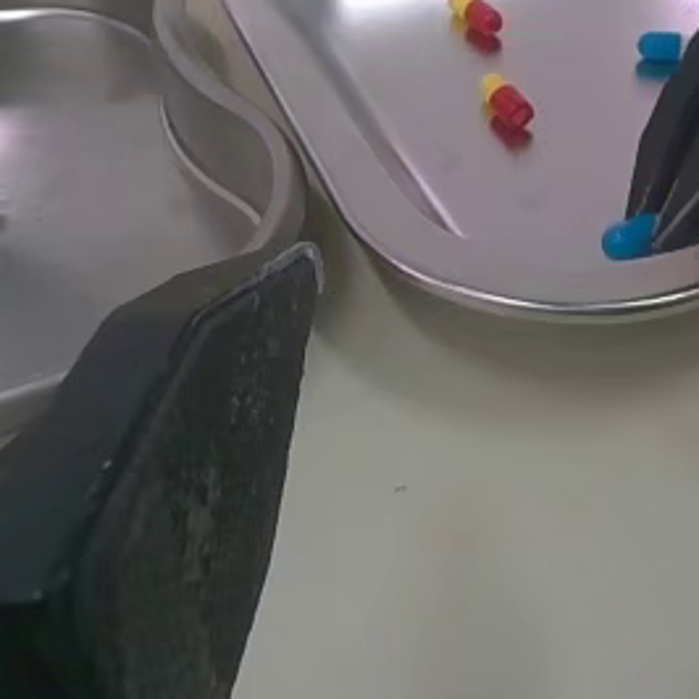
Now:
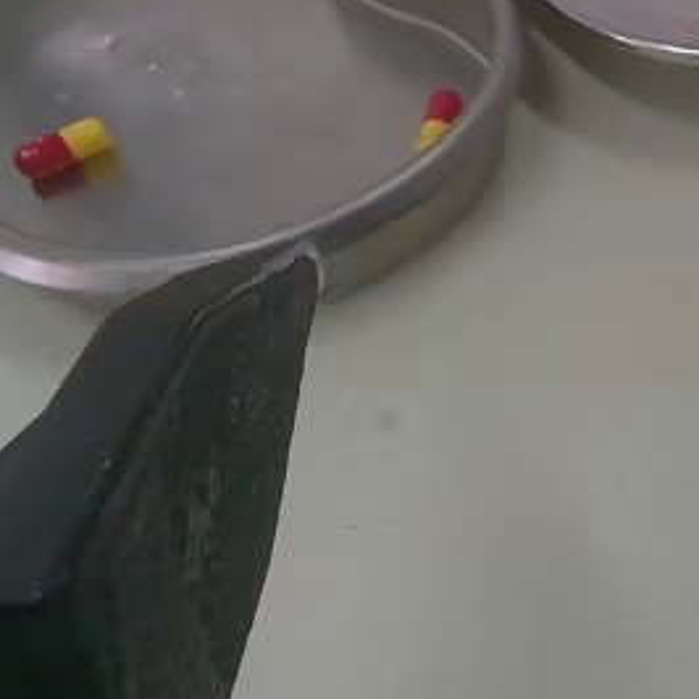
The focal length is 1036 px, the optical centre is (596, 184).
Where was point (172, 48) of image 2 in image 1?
out of view
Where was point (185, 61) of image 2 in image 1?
out of view
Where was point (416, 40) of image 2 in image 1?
[212, 219]
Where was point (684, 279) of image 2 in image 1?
[401, 564]
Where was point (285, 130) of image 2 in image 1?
[37, 293]
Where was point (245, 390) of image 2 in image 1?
on the gripper
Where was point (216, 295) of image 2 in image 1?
on the gripper
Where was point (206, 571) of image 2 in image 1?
on the gripper
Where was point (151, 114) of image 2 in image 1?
out of view
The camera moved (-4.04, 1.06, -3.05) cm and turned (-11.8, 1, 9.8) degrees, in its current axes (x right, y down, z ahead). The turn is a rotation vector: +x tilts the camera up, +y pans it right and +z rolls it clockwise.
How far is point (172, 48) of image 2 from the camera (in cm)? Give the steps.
Match in image 1: out of view, so can't triangulate
Depth ≈ 25.0 cm
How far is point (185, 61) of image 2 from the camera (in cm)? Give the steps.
Match in image 1: out of view, so can't triangulate
Depth ≈ 24.7 cm
